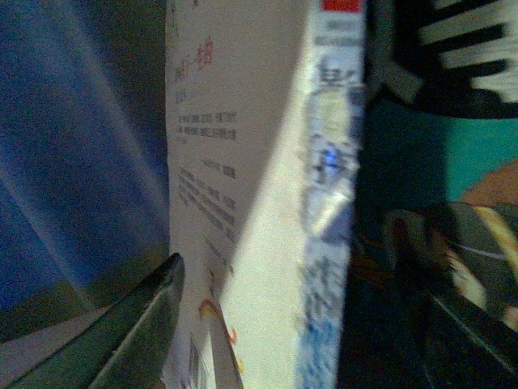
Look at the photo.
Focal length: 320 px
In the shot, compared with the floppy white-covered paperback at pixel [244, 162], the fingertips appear lower.
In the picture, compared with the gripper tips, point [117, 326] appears lower.
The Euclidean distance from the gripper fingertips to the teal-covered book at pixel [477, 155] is 0.059 m.
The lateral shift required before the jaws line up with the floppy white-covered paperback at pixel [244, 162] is 0.012 m left.
